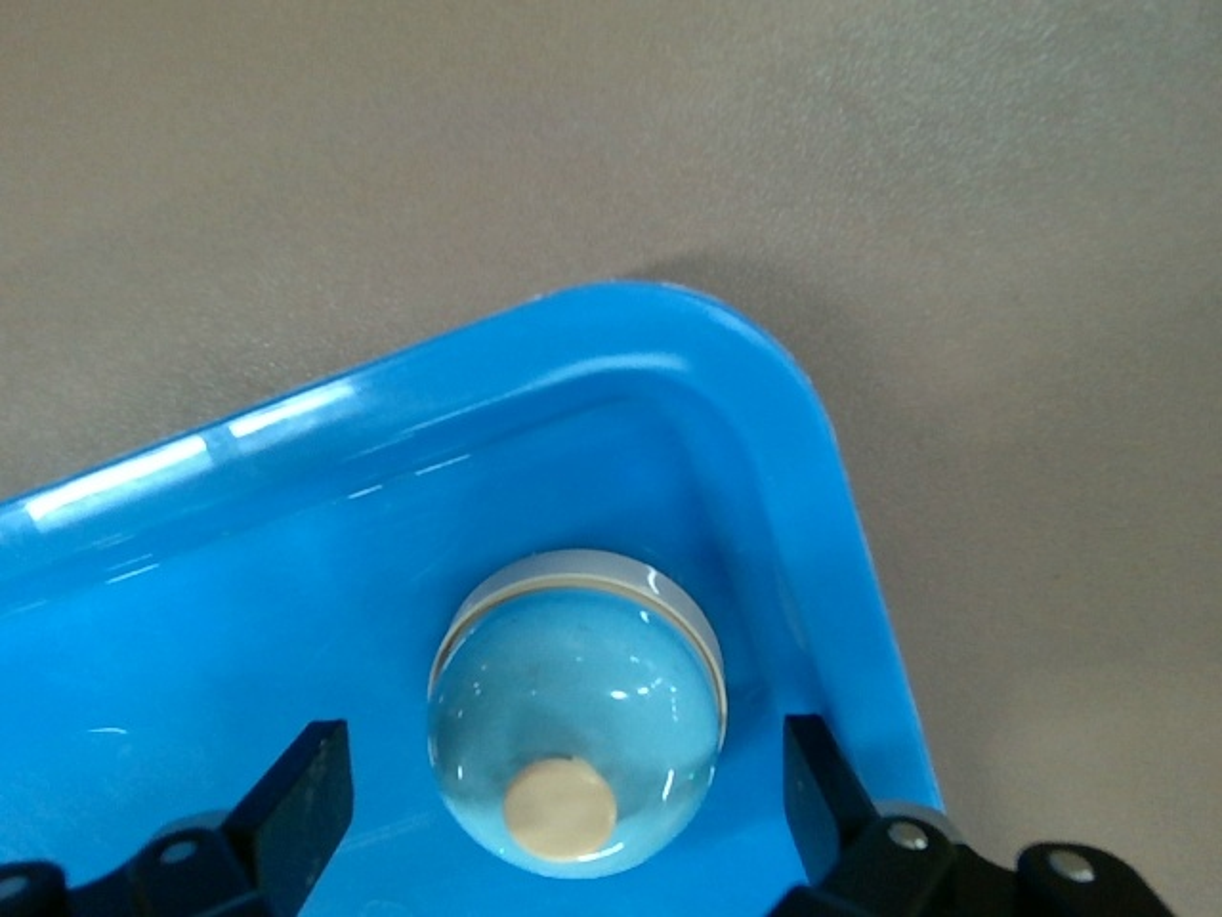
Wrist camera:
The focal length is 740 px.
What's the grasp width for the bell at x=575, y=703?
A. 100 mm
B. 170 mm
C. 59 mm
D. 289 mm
C
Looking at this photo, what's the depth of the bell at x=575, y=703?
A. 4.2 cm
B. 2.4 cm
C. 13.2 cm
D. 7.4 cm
C
